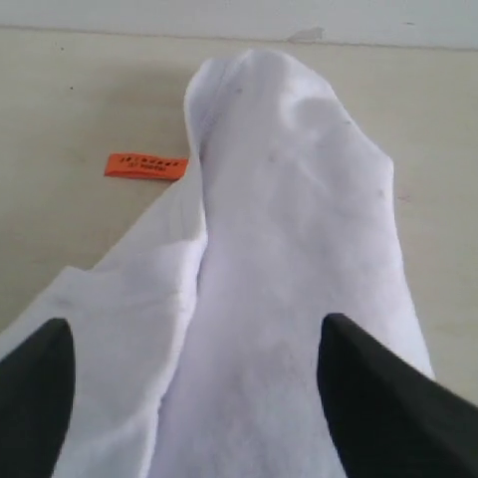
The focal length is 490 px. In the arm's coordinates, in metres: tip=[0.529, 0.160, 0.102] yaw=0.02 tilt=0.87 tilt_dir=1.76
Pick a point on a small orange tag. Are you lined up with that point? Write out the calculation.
Small orange tag: pixel (123, 164)
Where the gripper would land if lowered straight down: (238, 408)
Error right in the image ≈ -0.061 m
Error up in the image ≈ 0.131 m
Image right, in the arm's axes = (cos(yaw), sin(yaw)) = (cos(0.02), sin(0.02)) = (1.000, 0.020)
Image up, in the arm's axes = (-sin(yaw), cos(yaw)) = (-0.020, 1.000)
Move = error right * image right + error up * image up = -0.061 * (1.000, 0.020) + 0.131 * (-0.020, 1.000) = (-0.064, 0.130) m
New position = tip + move = (0.529, 0.160) + (-0.064, 0.130) = (0.465, 0.290) m
Length of the move = sqrt((-0.064)^2 + 0.130^2) = 0.145 m
Lined up (within 0.02 m)? 0.145 >= 0.02, so no
